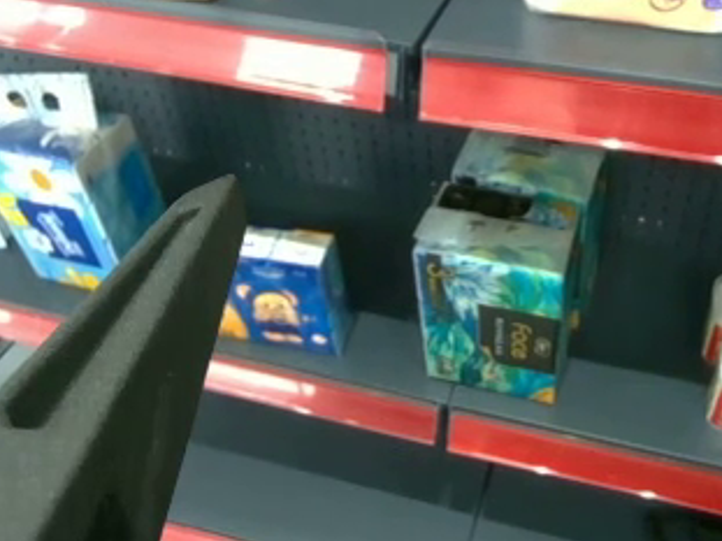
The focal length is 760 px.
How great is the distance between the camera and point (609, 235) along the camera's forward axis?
0.822 m

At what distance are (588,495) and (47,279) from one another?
728 mm

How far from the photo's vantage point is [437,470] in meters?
1.073

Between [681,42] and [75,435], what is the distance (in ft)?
1.523

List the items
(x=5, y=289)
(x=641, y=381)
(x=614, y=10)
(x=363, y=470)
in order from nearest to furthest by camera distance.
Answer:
(x=614, y=10) → (x=641, y=381) → (x=5, y=289) → (x=363, y=470)

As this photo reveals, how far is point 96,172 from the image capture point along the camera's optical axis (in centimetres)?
77.3

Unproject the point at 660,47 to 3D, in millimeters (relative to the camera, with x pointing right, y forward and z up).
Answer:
(188, 452, 140)

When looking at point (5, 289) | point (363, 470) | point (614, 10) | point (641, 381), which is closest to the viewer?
point (614, 10)

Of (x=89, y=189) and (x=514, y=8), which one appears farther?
(x=89, y=189)

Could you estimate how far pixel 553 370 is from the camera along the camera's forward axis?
69.2 centimetres

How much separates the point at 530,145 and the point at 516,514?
1.789ft

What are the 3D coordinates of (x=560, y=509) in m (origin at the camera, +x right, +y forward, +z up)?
(0.271, 1.015, -0.324)

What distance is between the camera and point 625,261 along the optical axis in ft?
2.700

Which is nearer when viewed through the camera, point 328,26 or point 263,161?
point 328,26

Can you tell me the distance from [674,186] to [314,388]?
422mm

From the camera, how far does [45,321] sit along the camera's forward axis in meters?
0.866

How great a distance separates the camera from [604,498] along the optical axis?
1.021 meters

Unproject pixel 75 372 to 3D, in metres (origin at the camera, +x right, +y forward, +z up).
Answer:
(-0.033, 0.096, -0.012)

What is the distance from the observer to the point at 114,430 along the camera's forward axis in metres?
0.091

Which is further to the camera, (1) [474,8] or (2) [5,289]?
(2) [5,289]

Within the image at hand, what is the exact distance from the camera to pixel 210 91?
899mm

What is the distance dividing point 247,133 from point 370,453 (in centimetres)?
48.1

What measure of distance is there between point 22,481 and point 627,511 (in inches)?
41.33
